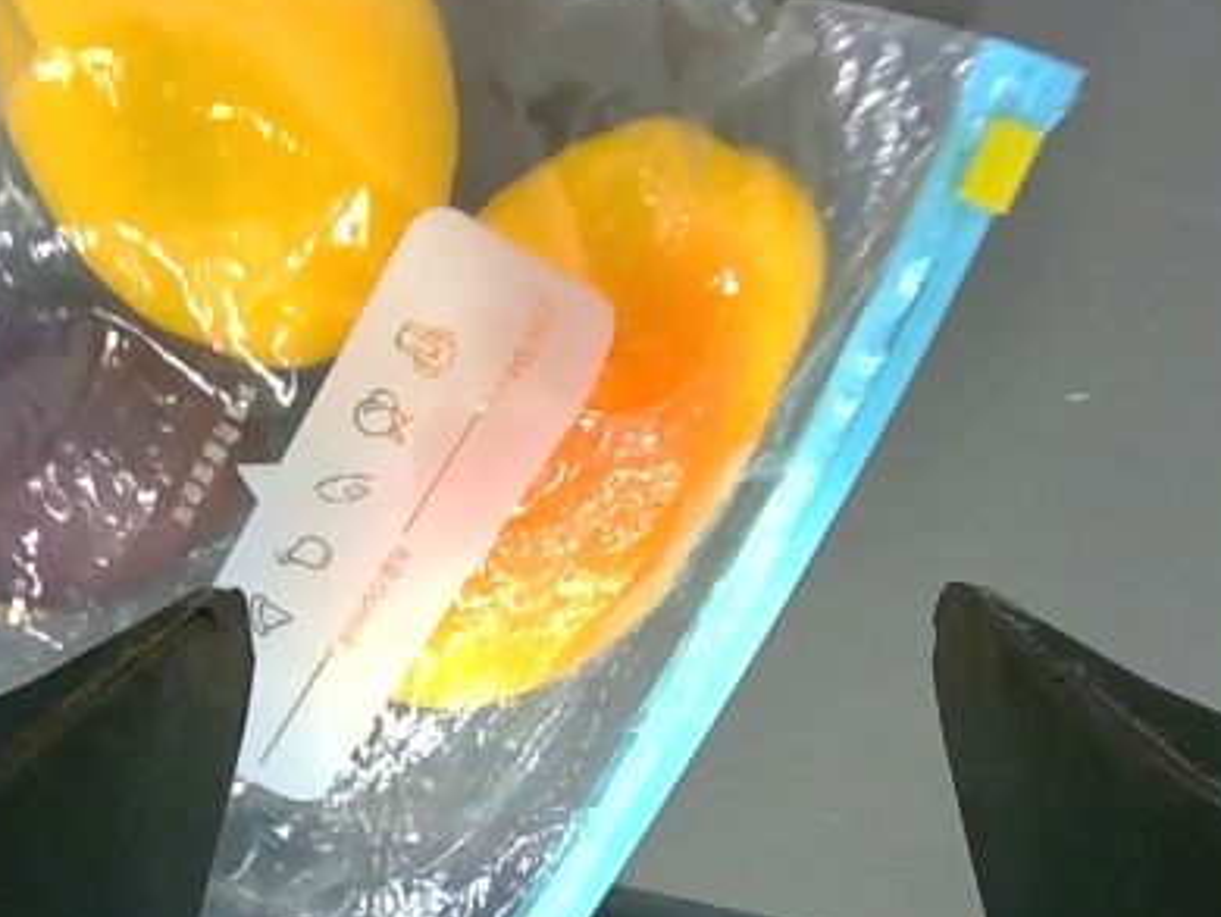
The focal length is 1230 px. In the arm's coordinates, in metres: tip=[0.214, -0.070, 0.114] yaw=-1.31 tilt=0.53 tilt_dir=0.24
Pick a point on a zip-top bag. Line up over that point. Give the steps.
Zip-top bag: at (408, 489)
Going straight down, the gripper lands at: (586, 486)
Gap right in the picture ≈ -0.028 m
Gap up in the picture ≈ 0.000 m
Picture right, in the arm's axes = (cos(yaw), sin(yaw)) = (cos(-1.31), sin(-1.31)) = (0.258, -0.966)
Picture up, in the arm's axes = (-sin(yaw), cos(yaw)) = (0.966, 0.258)
Move = gap right · picture right + gap up · picture up = -0.028 · (0.258, -0.966) + 0.000 · (0.966, 0.258) = (-0.007, 0.027) m
Goal = tip + move = (0.214, -0.070) + (-0.007, 0.027) = (0.207, -0.043) m
Length of the move = √((-0.007)² + 0.027²) = 0.028 m
Already lined up (within 0.02 m)? 0.028 ≥ 0.02, so no
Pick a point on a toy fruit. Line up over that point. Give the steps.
Toy fruit: at (220, 51)
Going straight down, the gripper lands at: (586, 486)
Gap right in the picture ≈ -0.049 m
Gap up in the picture ≈ 0.065 m
Picture right, in the arm's axes = (cos(yaw), sin(yaw)) = (cos(-1.31), sin(-1.31)) = (0.258, -0.966)
Picture up, in the arm's axes = (-sin(yaw), cos(yaw)) = (0.966, 0.258)
Move = gap right · picture right + gap up · picture up = -0.049 · (0.258, -0.966) + 0.065 · (0.966, 0.258) = (0.050, 0.064) m
Goal = tip + move = (0.214, -0.070) + (0.050, 0.064) = (0.264, -0.006) m
Length of the move = √(0.050² + 0.064²) = 0.081 m
Already lined up (within 0.02 m)? 0.081 ≥ 0.02, so no
